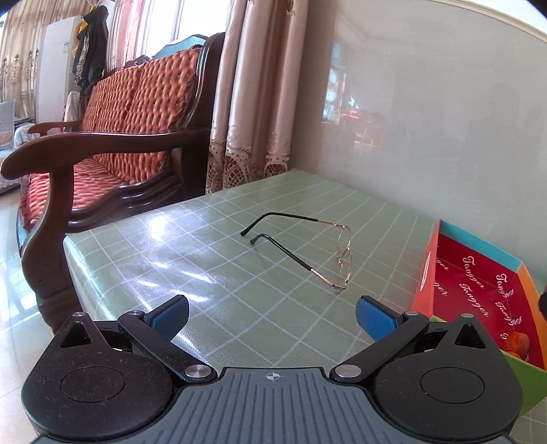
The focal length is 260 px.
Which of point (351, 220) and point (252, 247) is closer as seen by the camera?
point (252, 247)

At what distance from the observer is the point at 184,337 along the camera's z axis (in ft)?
0.552

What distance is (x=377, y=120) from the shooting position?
50.9 centimetres

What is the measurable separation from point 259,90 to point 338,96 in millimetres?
192

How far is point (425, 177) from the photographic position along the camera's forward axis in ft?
1.586

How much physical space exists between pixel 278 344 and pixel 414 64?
1.949ft

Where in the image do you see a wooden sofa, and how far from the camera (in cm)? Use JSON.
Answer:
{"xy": [112, 136], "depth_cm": 43.6}

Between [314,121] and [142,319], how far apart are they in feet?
2.076

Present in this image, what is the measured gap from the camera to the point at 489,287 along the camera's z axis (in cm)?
27.0

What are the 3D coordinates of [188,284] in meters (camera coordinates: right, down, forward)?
(-0.076, 0.044, 0.217)

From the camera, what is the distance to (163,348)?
0.068 metres

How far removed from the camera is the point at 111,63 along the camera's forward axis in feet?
3.892

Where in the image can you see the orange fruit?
[516,343]

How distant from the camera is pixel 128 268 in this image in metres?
0.219

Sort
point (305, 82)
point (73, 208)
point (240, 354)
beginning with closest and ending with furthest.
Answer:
point (240, 354) < point (73, 208) < point (305, 82)

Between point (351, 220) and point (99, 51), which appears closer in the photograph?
point (351, 220)

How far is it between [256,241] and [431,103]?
47.7cm

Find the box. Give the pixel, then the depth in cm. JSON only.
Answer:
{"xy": [478, 283], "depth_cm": 27.5}

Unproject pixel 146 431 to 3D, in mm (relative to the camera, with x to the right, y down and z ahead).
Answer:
(-26, 40, 36)

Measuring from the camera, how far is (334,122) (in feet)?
1.881

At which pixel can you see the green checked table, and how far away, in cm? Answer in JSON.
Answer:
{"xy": [205, 246], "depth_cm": 27.4}
